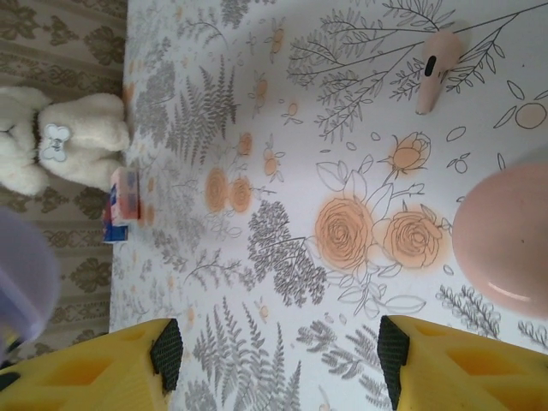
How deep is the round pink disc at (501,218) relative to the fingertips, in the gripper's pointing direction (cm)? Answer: 2.5 centimetres ahead.
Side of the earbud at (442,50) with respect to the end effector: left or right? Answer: Right, that's it.
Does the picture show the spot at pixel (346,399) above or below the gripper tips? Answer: The spot at pixel (346,399) appears below the gripper tips in the picture.
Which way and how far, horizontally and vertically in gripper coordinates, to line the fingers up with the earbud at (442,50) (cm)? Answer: Aligning the claw with the earbud at (442,50) in gripper coordinates takes 6.6 centimetres to the right and 7.2 centimetres up.
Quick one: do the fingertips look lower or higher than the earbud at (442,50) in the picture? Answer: The fingertips are lower in the picture.
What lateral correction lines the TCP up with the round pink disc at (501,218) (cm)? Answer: For the round pink disc at (501,218): 7.2 centimetres to the right.
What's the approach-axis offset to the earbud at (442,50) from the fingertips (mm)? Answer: That'd be 77 millimetres.
